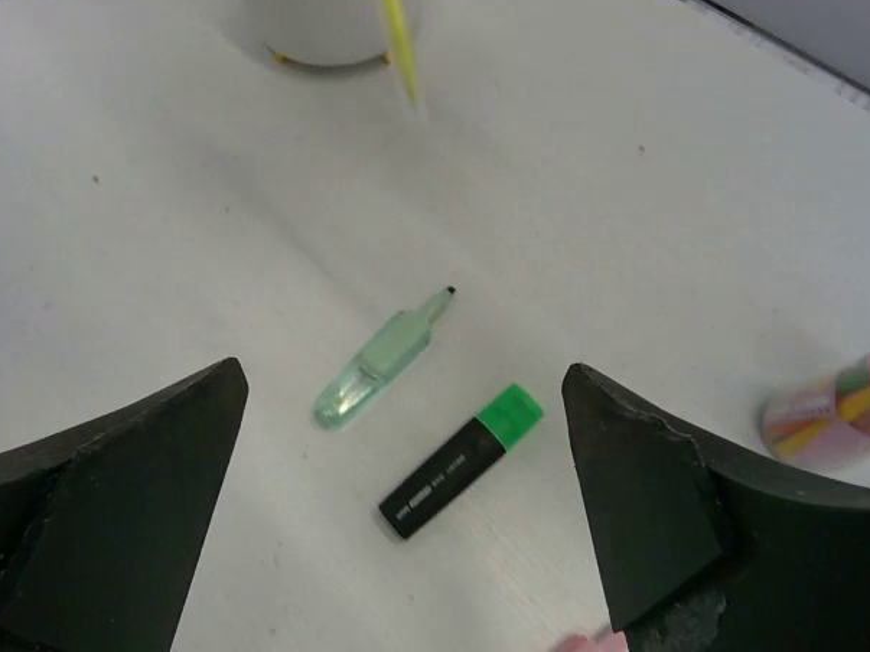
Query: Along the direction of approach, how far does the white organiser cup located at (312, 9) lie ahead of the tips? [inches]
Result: Approximately 13.2 inches
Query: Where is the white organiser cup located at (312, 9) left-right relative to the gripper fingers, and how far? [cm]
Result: 7.6 centimeters left
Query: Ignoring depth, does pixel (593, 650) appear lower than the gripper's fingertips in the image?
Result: Yes
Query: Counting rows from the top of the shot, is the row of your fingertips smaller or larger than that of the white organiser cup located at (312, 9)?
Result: Larger
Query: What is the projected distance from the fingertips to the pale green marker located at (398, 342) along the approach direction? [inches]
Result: Approximately 4.8 inches
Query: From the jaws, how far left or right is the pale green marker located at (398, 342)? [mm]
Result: 11 millimeters left
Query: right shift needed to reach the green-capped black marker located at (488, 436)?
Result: Yes
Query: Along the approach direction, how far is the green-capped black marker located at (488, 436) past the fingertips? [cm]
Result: Approximately 6.5 centimeters
